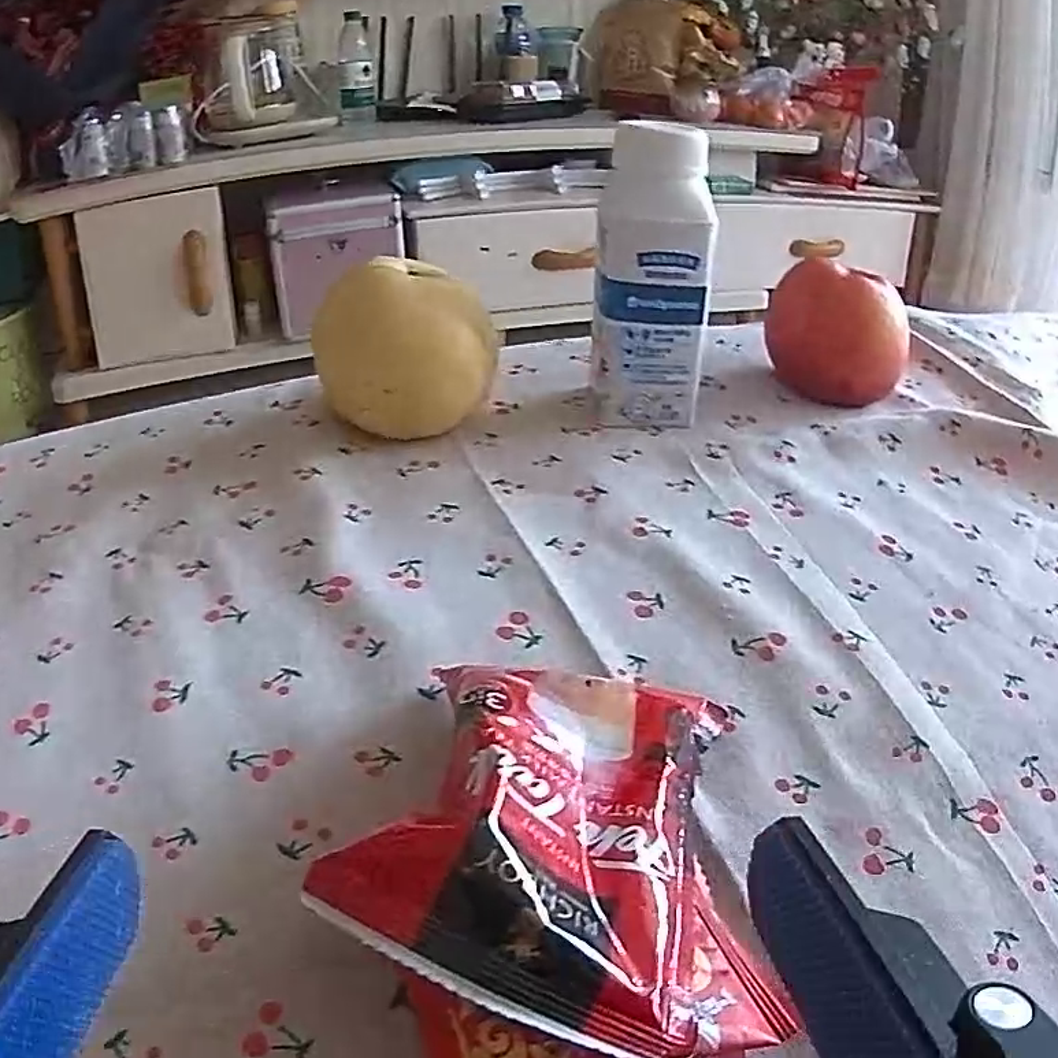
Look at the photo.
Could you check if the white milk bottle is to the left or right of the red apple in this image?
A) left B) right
A)
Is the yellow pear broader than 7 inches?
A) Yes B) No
B)
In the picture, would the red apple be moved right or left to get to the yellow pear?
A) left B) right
A)
